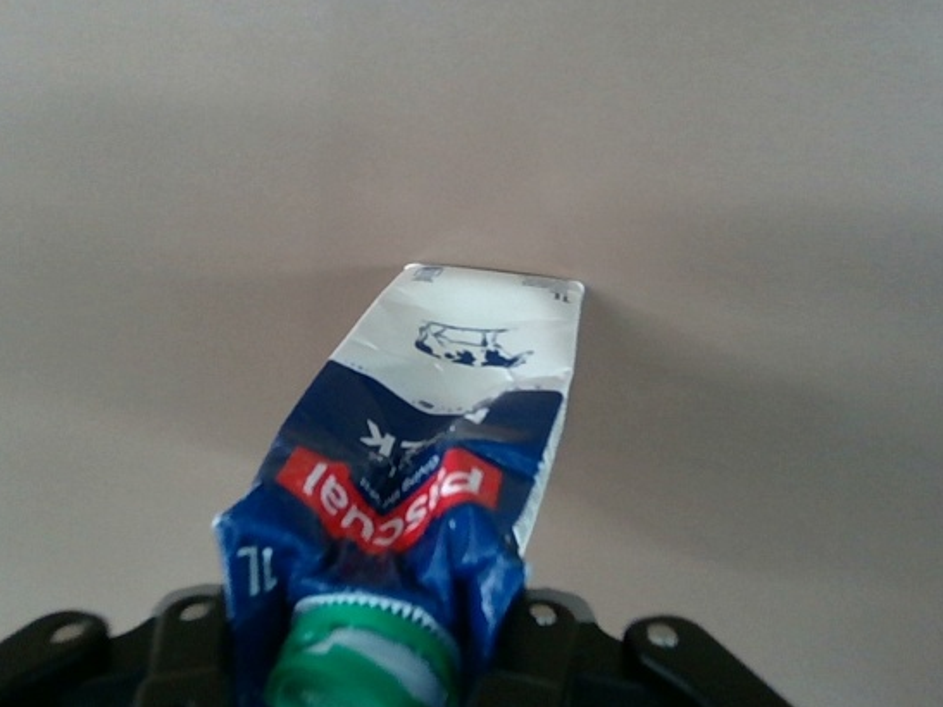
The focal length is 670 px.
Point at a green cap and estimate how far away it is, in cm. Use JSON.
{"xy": [362, 663], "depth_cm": 10.3}
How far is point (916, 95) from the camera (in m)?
0.226
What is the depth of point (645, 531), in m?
0.304
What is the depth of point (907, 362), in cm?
25.5
